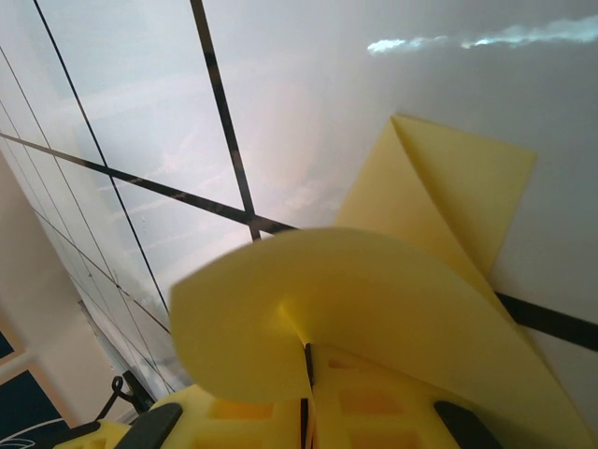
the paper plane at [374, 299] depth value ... 6 cm
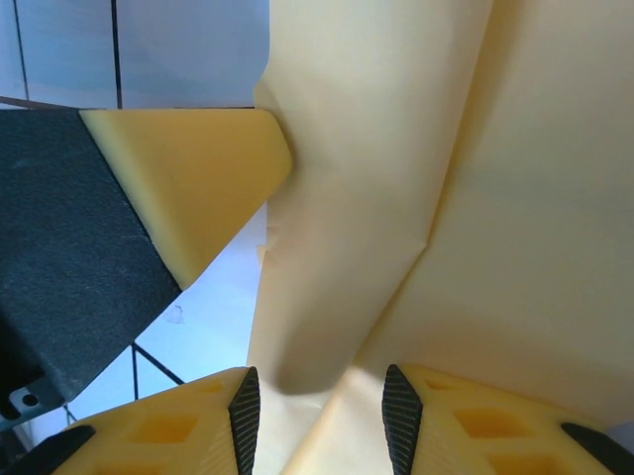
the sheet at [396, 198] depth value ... 8 cm
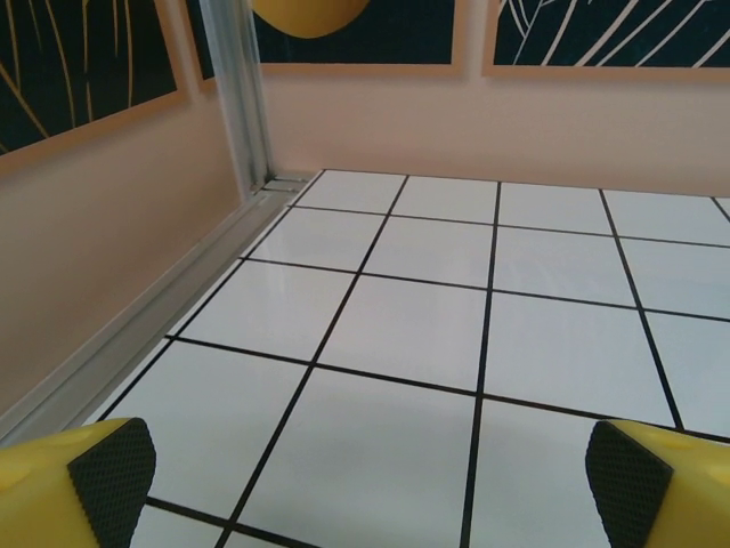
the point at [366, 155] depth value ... 53 cm
